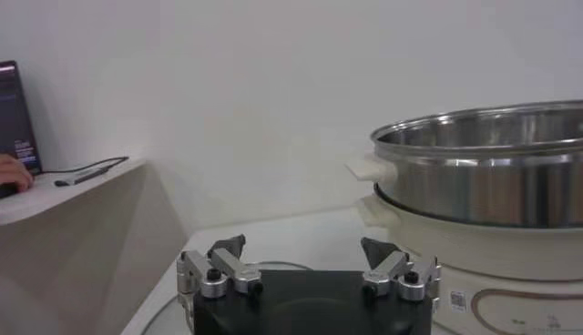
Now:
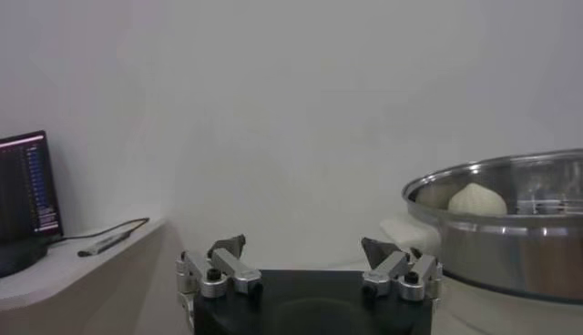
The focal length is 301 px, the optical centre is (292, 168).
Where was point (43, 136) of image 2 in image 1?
[14, 66]
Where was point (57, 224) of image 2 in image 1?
[35, 159]
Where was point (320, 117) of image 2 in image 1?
[304, 65]
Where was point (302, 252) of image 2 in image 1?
[280, 198]
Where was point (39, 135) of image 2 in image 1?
[10, 65]
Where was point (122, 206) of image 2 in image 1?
[102, 145]
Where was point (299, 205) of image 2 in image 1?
[278, 152]
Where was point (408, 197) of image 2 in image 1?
[377, 139]
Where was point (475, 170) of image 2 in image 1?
[443, 121]
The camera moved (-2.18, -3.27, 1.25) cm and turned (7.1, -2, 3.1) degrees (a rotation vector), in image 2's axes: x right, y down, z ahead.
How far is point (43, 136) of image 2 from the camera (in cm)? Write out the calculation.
In image 1: (14, 66)
Lens distortion: small
With the camera's turn undone = (14, 66) rotated by (-7.1, 2, -3.1) degrees = (37, 122)
Shift in y = 122 - 136 = -14 px
Pixels from centre = 122 - 168 = -46 px
Depth = (focal length * move down - pixels from centre * move ahead) / shift = (301 * (-3.27) - (-46) * 1.25) / (-14) = (-984.27 - (-57.5)) / (-14) = -926.77 / (-14) = 66.2 cm
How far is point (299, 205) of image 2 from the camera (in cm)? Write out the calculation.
In image 1: (278, 152)
Lens distortion: small
With the camera's turn undone = (278, 152) rotated by (-7.1, 2, -3.1) degrees = (289, 190)
Shift in y = 190 - 205 = -15 px
Pixels from centre = 190 - 168 = 22 px
Depth = (focal length * move down - pixels from centre * move ahead) / shift = (301 * (-3.27) - 22 * 1.25) / (-15) = (-984.27 - 27.5) / (-15) = -1011.77 / (-15) = 67.5 cm
